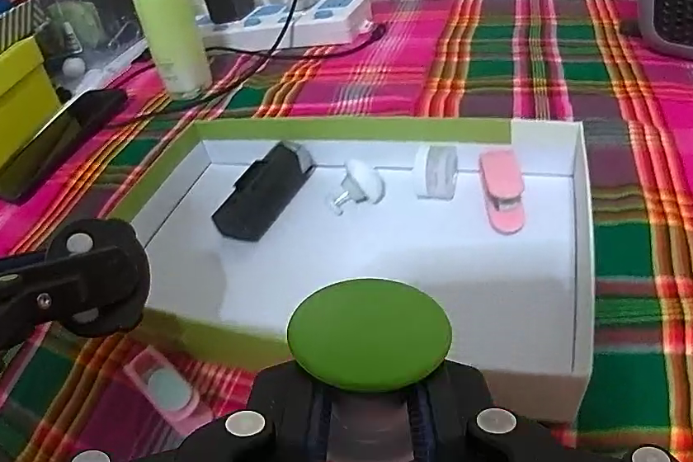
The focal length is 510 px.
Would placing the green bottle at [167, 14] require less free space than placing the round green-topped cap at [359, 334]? no
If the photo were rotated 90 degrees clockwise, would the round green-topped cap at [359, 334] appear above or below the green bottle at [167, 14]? below
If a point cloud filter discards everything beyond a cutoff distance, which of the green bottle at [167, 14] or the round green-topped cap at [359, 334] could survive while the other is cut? the round green-topped cap
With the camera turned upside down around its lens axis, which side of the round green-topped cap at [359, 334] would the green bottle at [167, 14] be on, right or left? right
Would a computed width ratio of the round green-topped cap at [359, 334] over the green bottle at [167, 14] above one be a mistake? yes
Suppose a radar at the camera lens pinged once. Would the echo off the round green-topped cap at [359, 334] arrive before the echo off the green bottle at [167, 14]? yes
